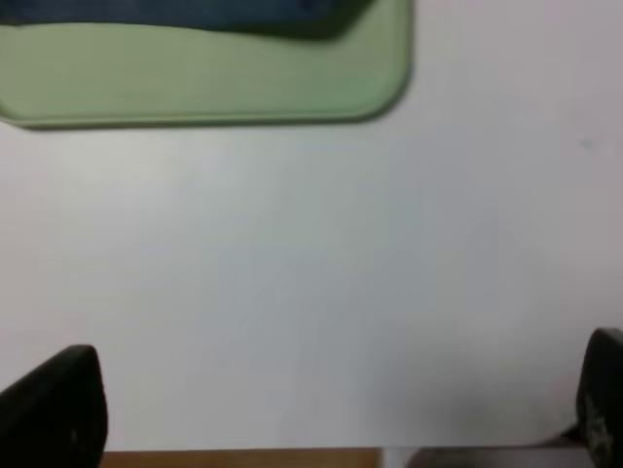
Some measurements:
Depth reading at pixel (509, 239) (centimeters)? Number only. 36.5
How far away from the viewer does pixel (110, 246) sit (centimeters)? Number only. 37.2
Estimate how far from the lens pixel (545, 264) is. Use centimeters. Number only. 36.5
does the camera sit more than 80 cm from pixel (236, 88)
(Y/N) N.
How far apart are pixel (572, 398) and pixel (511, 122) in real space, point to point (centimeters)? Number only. 17.3
